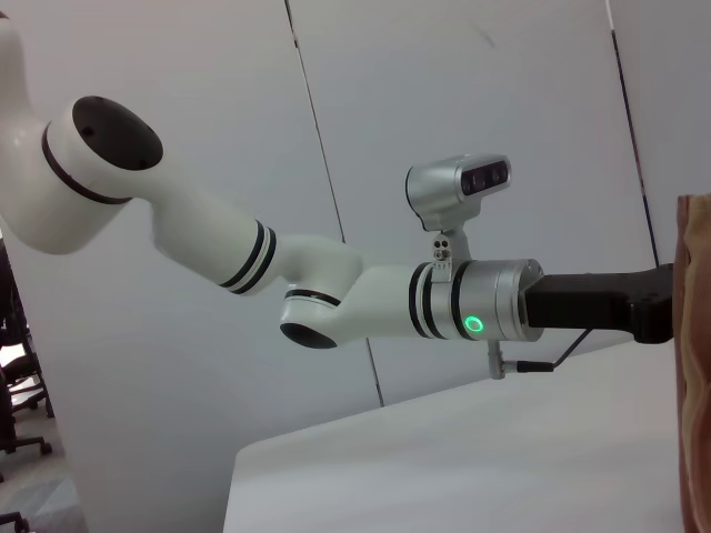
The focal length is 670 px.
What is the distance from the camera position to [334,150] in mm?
837

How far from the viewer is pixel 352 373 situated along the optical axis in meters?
0.86

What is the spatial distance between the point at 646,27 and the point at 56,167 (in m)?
0.71

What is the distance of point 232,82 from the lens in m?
0.81

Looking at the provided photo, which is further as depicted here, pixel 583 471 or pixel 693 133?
pixel 693 133

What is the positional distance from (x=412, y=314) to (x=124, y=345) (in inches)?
17.74

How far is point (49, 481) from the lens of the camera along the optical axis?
9.342 feet

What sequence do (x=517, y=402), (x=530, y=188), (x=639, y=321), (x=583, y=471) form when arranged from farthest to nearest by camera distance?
1. (x=530, y=188)
2. (x=517, y=402)
3. (x=583, y=471)
4. (x=639, y=321)

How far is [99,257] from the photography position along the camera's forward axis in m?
0.81

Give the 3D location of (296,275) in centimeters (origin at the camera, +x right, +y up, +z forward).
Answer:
(-5.7, -0.7, 57.0)

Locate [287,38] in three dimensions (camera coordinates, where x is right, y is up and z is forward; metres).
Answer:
(-0.092, 0.278, 0.817)

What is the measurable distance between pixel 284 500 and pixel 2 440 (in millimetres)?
3261

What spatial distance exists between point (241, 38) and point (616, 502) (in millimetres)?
638

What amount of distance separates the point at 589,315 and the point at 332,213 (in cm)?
44.4

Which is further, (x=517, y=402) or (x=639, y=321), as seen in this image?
(x=517, y=402)

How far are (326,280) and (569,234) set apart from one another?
0.44 metres

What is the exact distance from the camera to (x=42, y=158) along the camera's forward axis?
0.46m

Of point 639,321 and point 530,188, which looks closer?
point 639,321

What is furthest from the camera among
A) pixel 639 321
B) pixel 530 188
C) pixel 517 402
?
pixel 530 188

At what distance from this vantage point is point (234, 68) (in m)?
0.81

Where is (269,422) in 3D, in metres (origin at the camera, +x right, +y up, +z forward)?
(-0.119, -0.196, 0.854)

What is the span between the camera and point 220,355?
0.84m

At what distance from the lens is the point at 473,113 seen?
85.3cm
